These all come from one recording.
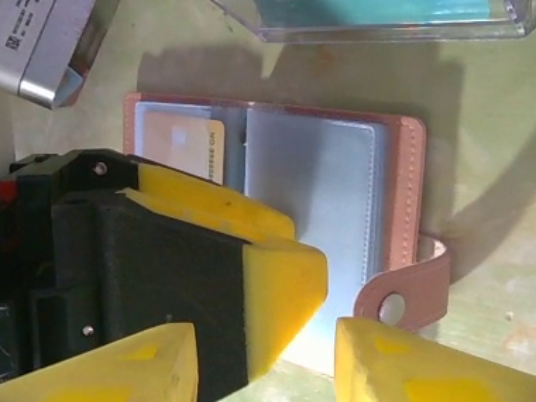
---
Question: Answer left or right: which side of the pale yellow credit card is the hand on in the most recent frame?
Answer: Right.

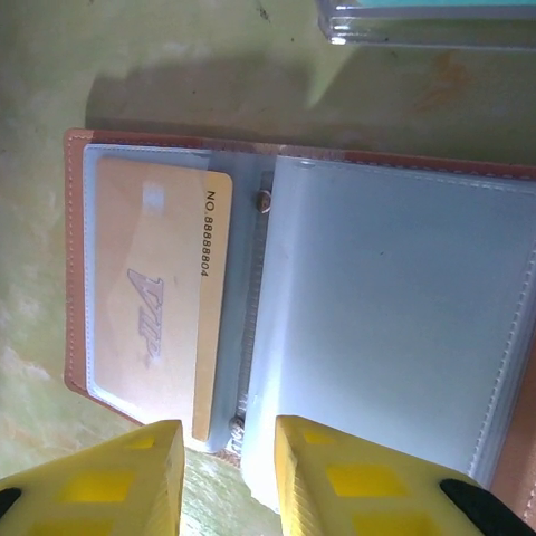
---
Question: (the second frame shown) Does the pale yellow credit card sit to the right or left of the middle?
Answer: Left.

